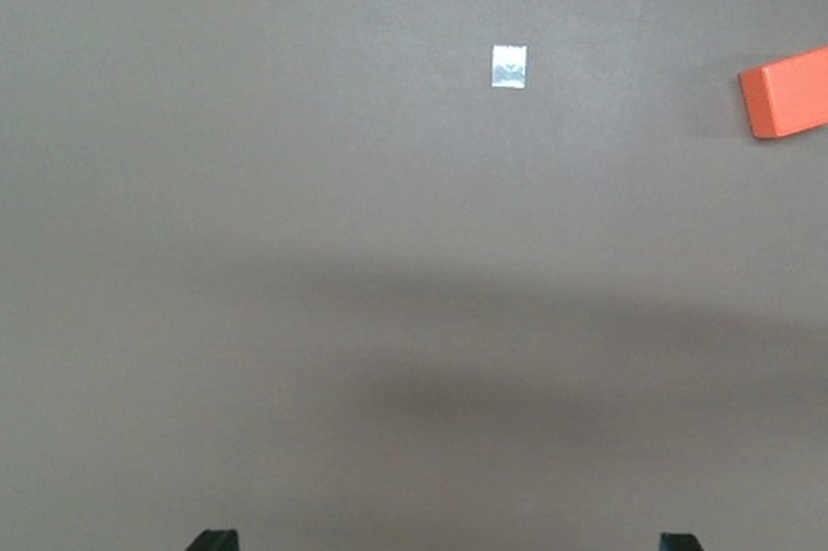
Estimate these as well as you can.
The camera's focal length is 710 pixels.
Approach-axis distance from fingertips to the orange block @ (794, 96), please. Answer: Approx. 0.321 m.
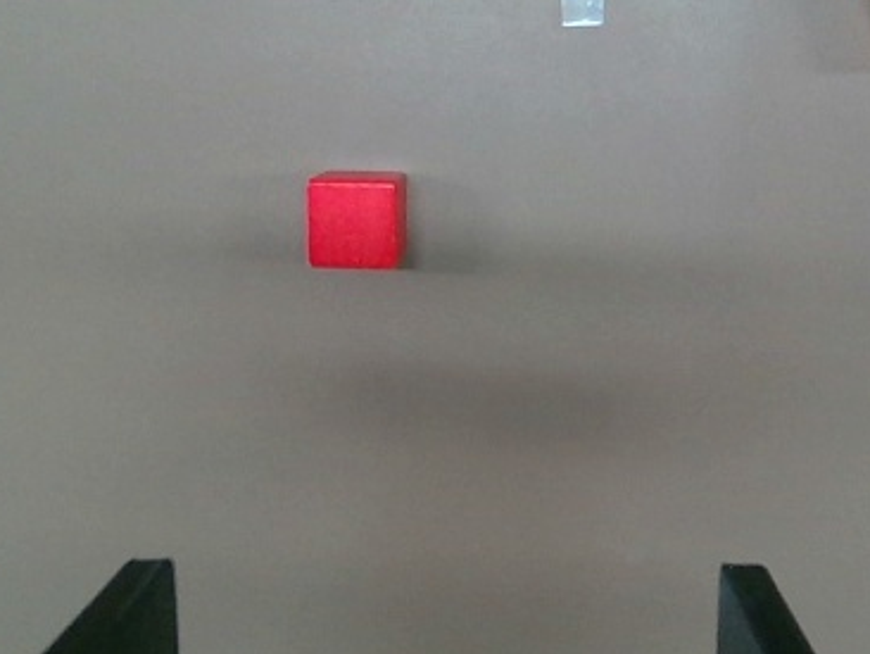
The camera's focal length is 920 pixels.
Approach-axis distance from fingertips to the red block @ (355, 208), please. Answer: Approx. 0.342 m.
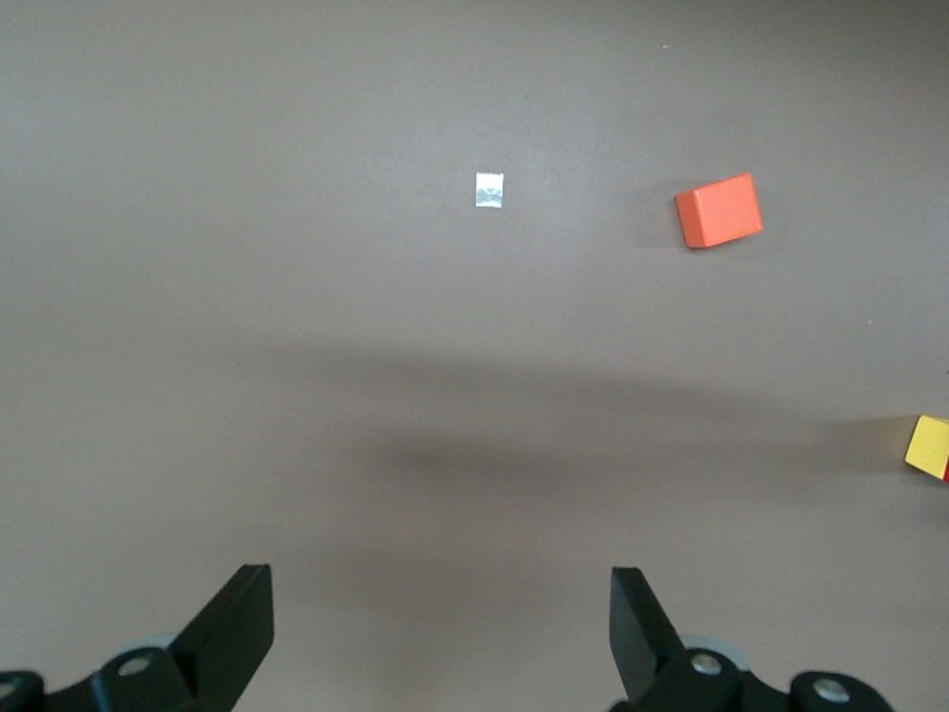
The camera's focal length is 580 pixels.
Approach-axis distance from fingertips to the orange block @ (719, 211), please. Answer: Approx. 0.321 m.
